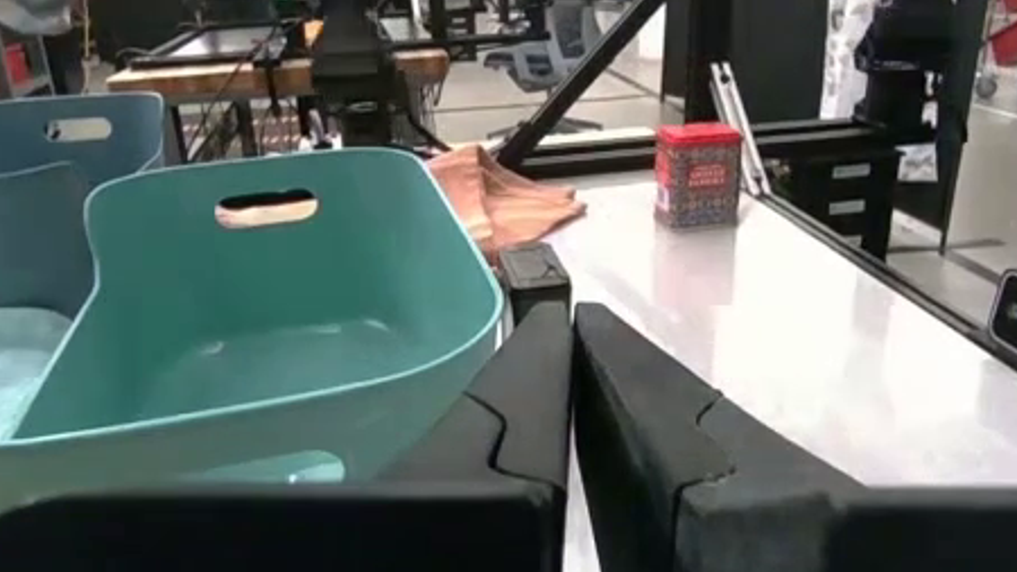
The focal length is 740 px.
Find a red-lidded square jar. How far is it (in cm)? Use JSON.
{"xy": [697, 148], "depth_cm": 61.2}
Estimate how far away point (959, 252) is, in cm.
250.9
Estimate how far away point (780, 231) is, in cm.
61.1
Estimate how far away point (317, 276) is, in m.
0.467
